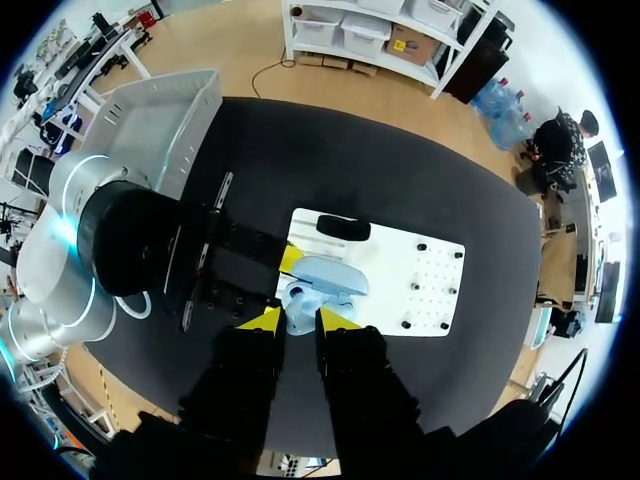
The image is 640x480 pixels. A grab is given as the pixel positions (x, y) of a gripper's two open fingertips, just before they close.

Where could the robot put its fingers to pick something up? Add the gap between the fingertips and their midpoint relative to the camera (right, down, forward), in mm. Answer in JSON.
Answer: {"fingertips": [[337, 248], [343, 213]], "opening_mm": 48, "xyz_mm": [45, -4, 284]}

